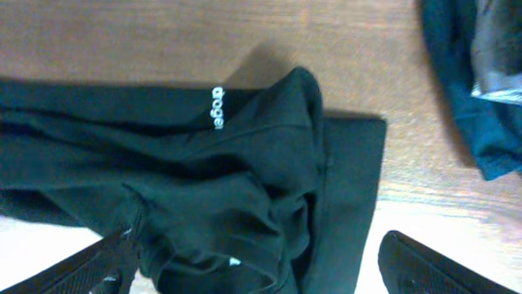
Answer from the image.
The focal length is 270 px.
Input: Tell me whether the little white logo at (218,93) is left or right of the end effector. Use a full sentence.
Output: The side of the gripper that the little white logo at (218,93) is on is the left.
Input: Suppose you drive the end effector forward by 10 cm. Would you still come up short of the little white logo at (218,93)?
Output: yes
Input: In the wrist-mounted camera's picture, how far above or below the tool's aim does the little white logo at (218,93) appear? Use a full sentence.
Output: The tool-frame vertical offset from the gripper line to the little white logo at (218,93) comes out to 0.8 cm up.
